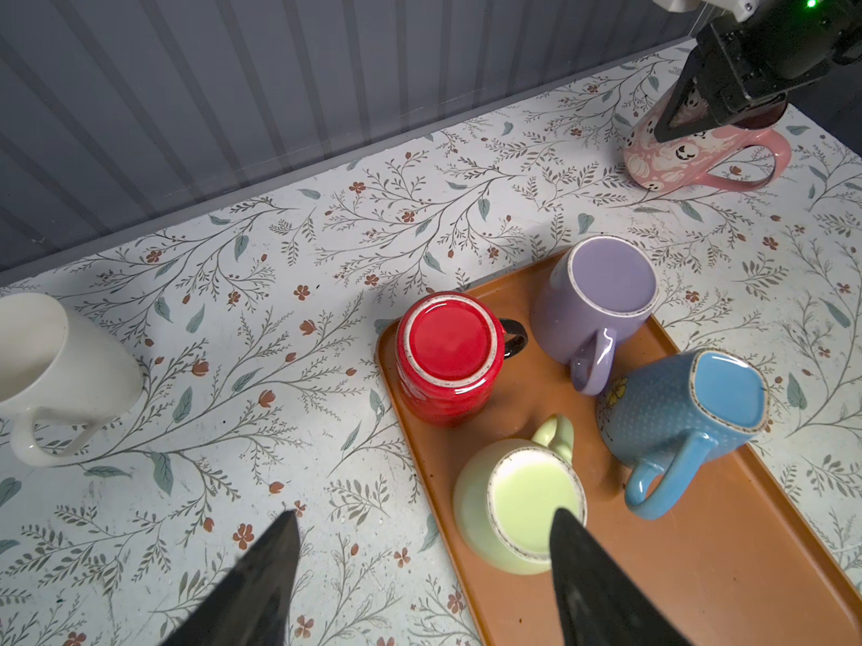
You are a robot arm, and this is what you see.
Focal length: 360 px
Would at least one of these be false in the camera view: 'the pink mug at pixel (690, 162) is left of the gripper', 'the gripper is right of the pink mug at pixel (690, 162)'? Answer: yes
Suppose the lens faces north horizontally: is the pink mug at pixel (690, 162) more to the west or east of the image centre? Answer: east
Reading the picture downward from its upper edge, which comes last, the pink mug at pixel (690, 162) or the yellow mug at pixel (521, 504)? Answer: the yellow mug
